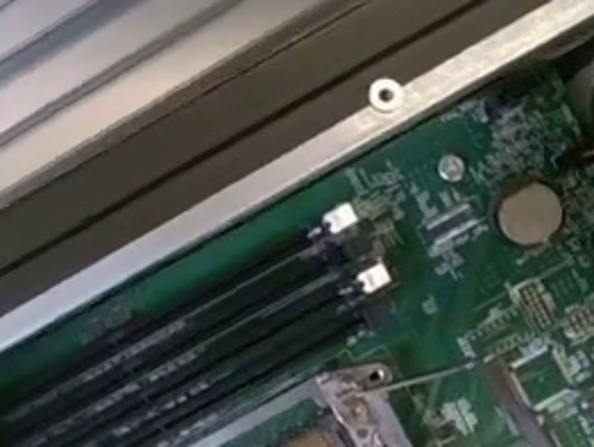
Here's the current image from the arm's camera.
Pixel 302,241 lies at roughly 28.4 centimetres from the camera.
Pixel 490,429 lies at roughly 28.8 centimetres from the camera.
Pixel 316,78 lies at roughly 13.6 centimetres from the camera.
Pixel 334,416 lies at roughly 28.0 centimetres from the camera.
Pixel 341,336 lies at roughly 28.3 centimetres from the camera.
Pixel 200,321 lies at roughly 28.3 centimetres from the camera.
